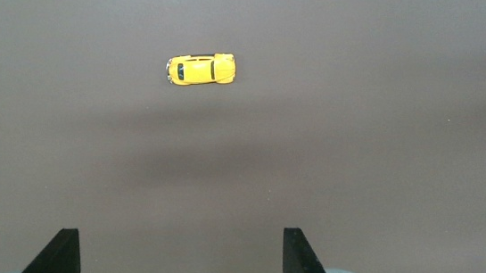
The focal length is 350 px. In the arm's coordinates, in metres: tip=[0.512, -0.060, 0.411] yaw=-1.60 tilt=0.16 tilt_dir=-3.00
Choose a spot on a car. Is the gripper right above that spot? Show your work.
Car: at (188, 70)
Going straight down, the gripper lands at: (190, 83)
Offset right in the picture: about -0.003 m
Offset up in the picture: about 0.021 m
Picture right, in the arm's axes = (cos(yaw), sin(yaw)) = (cos(-1.60), sin(-1.60)) = (-0.029, -1.000)
Picture up, in the arm's axes = (-sin(yaw), cos(yaw)) = (1.000, -0.029)
Move = offset right * picture right + offset up * picture up = -0.003 * (-0.029, -1.000) + 0.021 * (1.000, -0.029) = (0.021, 0.002) m
Target = tip + move = (0.512, -0.060) + (0.021, 0.002) = (0.533, -0.058) m
Length of the move = sqrt(0.021^2 + 0.002^2) = 0.021 m
Lined up (within 0.02 m)? 0.021 >= 0.02, so no
